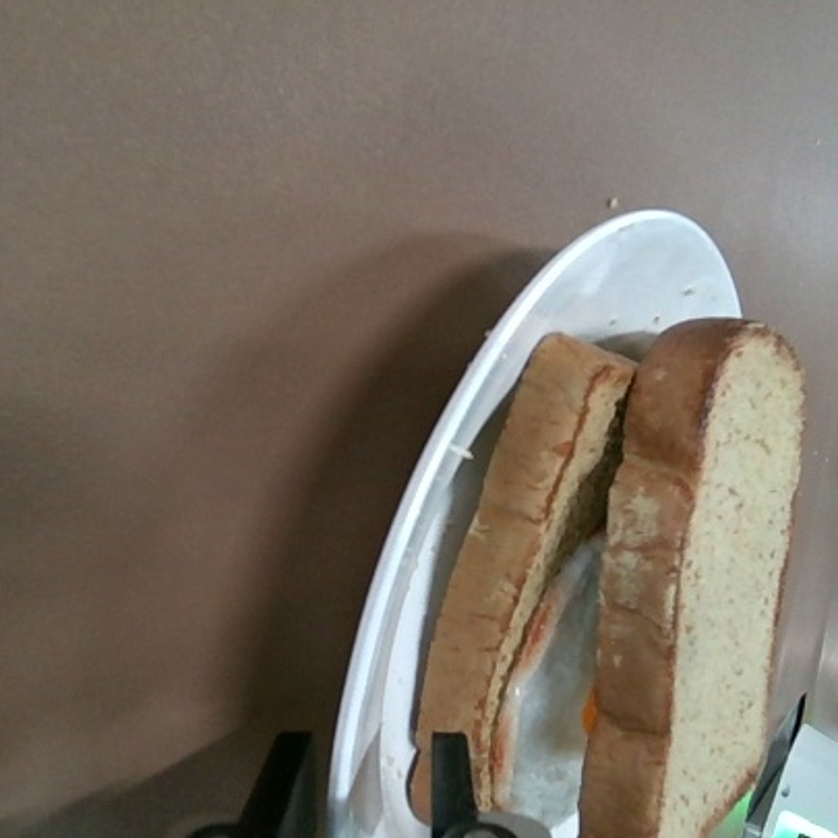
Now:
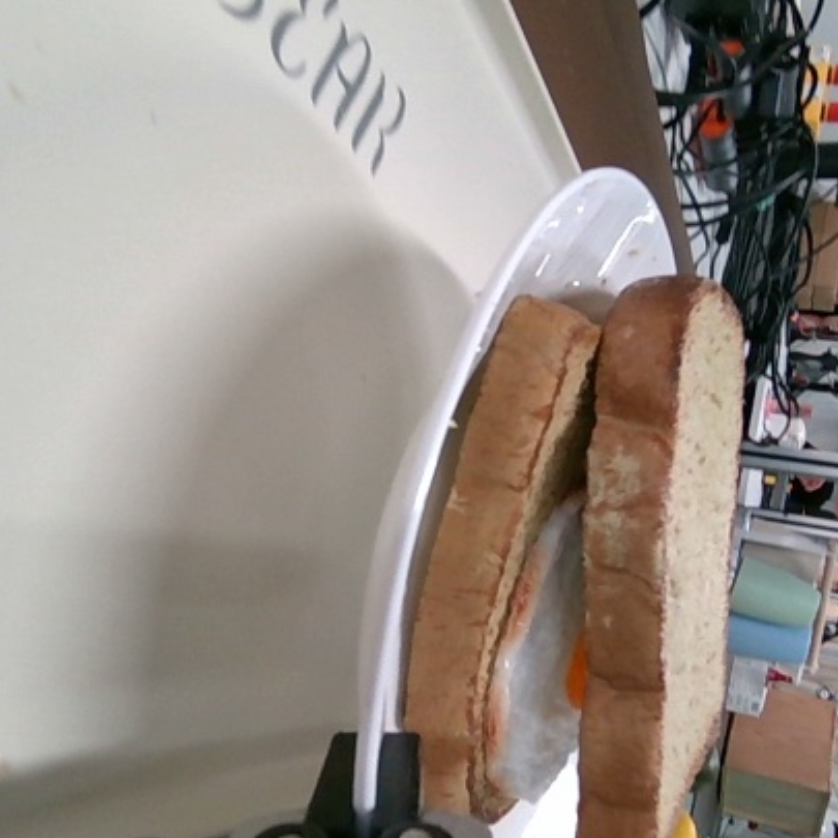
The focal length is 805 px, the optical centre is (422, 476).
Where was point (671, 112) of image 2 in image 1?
out of view
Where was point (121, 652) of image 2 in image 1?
out of view
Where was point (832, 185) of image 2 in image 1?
out of view
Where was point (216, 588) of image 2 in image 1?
out of view
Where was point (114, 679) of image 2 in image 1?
out of view
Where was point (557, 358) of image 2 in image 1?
moved
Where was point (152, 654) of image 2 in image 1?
out of view
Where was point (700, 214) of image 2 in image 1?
out of view
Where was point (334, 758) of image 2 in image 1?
on the gripper
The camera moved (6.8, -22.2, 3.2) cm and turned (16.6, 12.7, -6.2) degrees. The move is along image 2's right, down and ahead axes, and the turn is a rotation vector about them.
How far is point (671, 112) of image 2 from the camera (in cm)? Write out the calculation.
Same point in image 1: out of view, so can't triangulate
Estimated depth ≈ 55.7 cm
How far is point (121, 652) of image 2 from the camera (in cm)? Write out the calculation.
Same point in image 1: out of view, so can't triangulate
Estimated depth ≈ 16.0 cm
